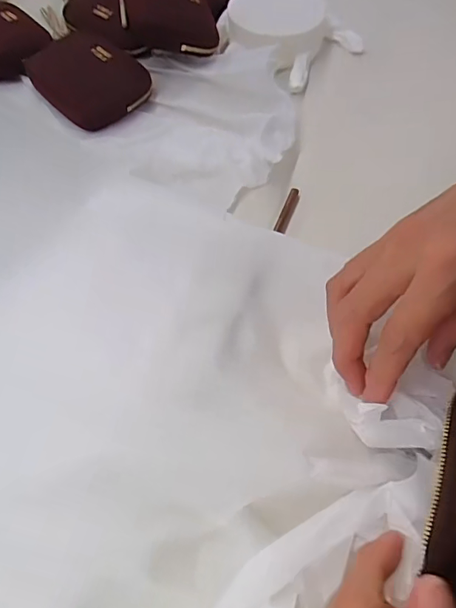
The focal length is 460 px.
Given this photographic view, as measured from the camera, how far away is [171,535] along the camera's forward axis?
235 millimetres

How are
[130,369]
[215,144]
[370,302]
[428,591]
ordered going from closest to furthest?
[428,591]
[370,302]
[130,369]
[215,144]

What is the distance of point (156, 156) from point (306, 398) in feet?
0.770

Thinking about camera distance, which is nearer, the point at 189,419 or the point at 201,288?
the point at 189,419

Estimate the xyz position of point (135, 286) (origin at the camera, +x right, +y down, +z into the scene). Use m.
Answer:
(-0.063, -0.012, 0.313)

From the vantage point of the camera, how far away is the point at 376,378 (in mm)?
245

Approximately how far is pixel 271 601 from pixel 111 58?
1.430 feet

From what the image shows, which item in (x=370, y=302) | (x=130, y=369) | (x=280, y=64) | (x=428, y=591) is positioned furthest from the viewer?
(x=280, y=64)

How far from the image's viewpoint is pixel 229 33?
1.466ft

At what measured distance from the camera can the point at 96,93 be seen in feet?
1.334

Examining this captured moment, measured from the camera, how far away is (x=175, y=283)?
0.312m

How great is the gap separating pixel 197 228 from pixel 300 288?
8.4cm

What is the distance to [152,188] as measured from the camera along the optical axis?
344 mm

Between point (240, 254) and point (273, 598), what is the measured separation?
7.86 inches

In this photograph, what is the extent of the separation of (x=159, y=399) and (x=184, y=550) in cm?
7.6

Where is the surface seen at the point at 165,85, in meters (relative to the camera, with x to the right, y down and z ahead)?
(-0.060, -0.209, 0.438)

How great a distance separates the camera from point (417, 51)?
33.42 inches

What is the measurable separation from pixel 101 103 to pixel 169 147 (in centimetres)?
7.8

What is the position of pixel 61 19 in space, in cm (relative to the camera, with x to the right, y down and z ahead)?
(-18.0, -30.5, 48.8)

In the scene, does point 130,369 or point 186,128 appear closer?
point 130,369

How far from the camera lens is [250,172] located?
0.375 metres

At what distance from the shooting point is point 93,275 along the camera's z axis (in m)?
0.320

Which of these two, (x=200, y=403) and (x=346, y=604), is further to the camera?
(x=200, y=403)
